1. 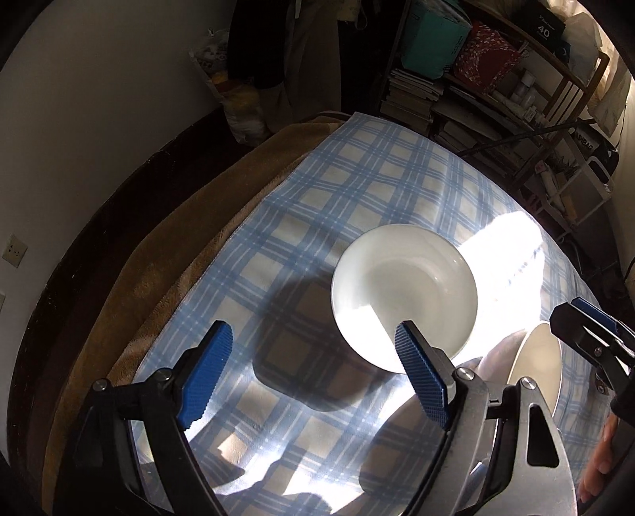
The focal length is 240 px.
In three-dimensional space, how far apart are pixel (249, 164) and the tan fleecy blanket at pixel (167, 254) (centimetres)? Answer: around 17.6cm
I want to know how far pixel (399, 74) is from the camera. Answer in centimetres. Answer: around 62.1cm
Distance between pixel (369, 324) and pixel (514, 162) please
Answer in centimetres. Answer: around 98.7cm
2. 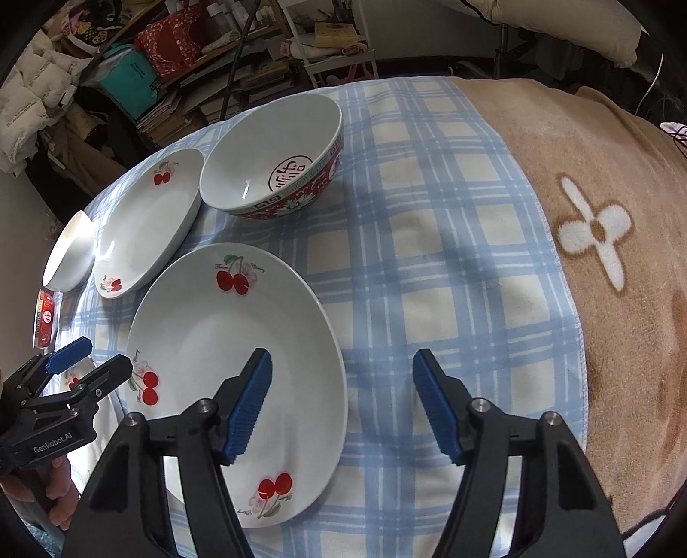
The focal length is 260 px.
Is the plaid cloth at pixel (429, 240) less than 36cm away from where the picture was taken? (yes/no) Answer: yes
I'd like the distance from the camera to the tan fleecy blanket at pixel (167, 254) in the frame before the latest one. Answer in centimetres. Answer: around 28.9cm
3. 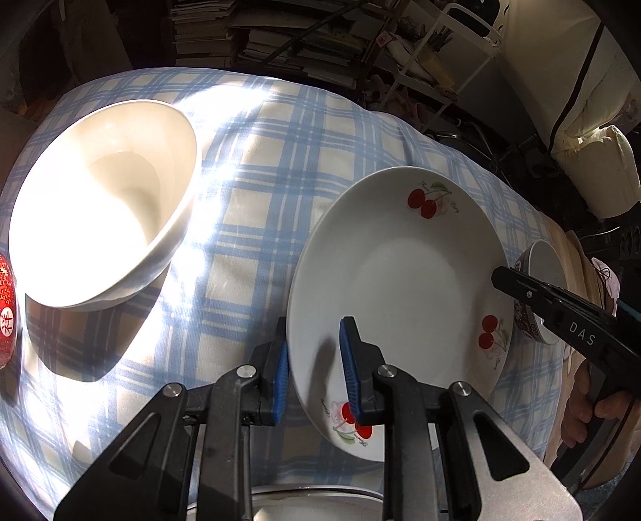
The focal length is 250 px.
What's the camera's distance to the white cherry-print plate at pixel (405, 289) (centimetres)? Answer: around 15.7cm
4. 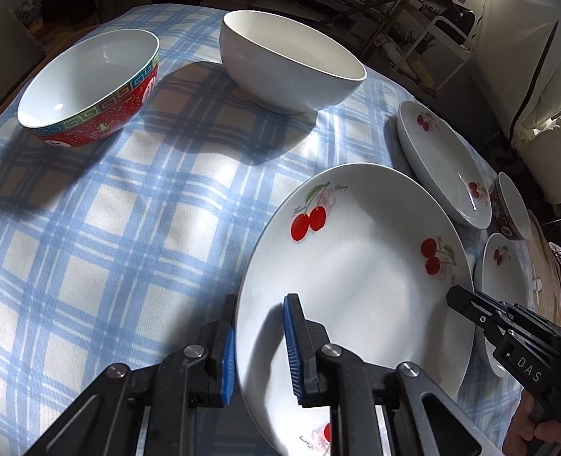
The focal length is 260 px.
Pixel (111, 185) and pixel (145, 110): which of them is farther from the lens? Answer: pixel (145, 110)
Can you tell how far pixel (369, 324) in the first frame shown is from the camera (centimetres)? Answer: around 19.6cm
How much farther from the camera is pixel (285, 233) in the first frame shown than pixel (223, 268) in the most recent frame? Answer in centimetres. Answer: 8.8cm
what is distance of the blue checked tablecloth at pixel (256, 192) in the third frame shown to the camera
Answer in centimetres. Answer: around 16.4cm
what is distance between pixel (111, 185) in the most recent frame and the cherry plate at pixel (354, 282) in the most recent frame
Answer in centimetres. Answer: around 16.9cm
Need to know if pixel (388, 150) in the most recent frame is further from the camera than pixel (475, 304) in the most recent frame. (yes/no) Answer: yes
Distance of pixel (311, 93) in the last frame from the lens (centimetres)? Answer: around 17.4cm
